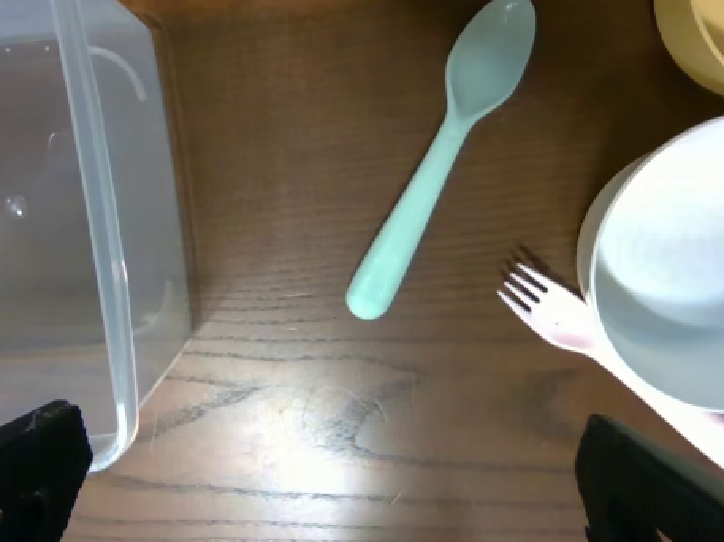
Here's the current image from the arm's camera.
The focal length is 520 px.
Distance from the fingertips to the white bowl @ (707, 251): 236 millimetres.
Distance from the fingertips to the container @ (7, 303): 249 millimetres.
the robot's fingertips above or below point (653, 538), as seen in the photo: Above.
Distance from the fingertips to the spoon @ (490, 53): 197 millimetres.
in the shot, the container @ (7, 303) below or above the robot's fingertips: Above.
